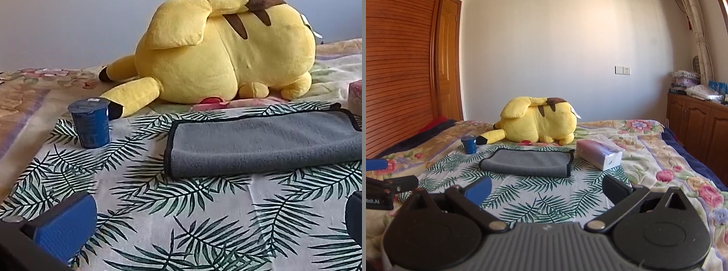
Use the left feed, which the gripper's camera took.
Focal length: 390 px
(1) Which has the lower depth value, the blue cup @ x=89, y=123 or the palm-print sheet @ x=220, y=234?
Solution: the palm-print sheet
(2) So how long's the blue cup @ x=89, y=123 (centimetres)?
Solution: approximately 7.9 cm
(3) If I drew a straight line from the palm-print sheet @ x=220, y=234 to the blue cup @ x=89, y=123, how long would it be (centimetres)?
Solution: approximately 29.1 cm
